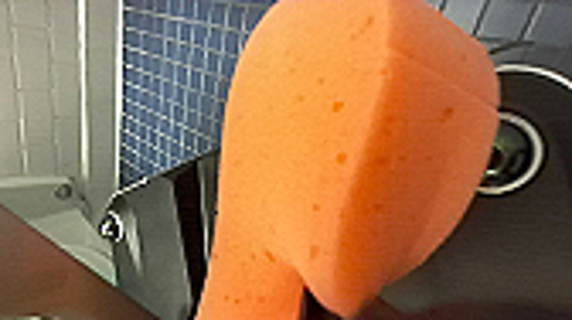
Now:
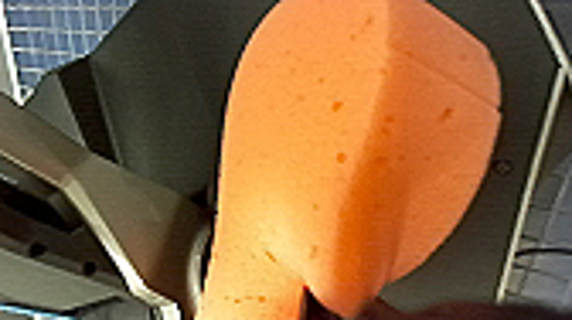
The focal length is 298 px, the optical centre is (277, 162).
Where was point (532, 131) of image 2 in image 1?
out of view
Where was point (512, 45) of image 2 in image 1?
out of view
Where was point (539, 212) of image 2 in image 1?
out of view
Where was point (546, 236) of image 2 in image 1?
out of view
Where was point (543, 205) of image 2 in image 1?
out of view
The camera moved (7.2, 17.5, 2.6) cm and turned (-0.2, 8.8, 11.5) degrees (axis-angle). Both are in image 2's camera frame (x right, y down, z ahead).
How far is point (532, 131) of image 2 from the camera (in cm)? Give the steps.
Match in image 1: out of view, so can't triangulate
Estimated depth ≈ 16.5 cm
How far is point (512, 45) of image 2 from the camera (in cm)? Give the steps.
Match in image 1: out of view, so can't triangulate
Estimated depth ≈ 16.3 cm
